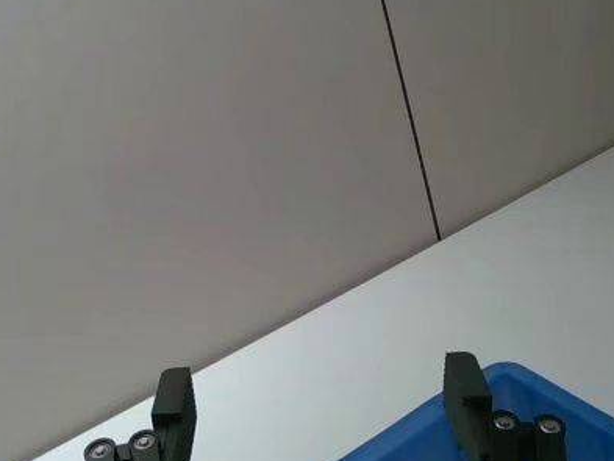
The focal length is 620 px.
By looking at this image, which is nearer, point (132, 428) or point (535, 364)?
point (535, 364)

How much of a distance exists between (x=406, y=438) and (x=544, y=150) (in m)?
0.494

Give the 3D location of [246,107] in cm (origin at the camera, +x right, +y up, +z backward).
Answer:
(-5.3, 10.7, -52.5)

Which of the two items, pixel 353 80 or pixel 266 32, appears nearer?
pixel 266 32

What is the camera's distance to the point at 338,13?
21.62 inches

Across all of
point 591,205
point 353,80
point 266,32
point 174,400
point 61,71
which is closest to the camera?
point 174,400

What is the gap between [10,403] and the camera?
0.478 metres

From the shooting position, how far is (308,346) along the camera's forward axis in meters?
0.542

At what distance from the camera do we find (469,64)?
0.633 meters

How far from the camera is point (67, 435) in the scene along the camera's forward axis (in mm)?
507

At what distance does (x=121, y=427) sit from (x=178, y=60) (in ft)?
0.984

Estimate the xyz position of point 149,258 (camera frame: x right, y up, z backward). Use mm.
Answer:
(-130, -23, -509)

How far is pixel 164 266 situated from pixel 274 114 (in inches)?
6.35

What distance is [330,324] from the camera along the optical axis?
1.850 ft

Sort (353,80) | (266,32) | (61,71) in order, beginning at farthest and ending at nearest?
(353,80) > (266,32) > (61,71)

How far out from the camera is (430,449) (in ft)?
1.076

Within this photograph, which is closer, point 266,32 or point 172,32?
point 172,32

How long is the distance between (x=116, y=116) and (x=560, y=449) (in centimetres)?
40.7

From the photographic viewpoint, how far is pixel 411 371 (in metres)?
0.483

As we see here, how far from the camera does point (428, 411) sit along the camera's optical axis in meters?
0.330

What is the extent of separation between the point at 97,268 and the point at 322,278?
0.703 feet

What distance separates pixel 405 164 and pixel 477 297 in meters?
0.152

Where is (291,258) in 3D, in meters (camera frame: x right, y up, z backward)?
(-0.015, -0.025, -0.579)
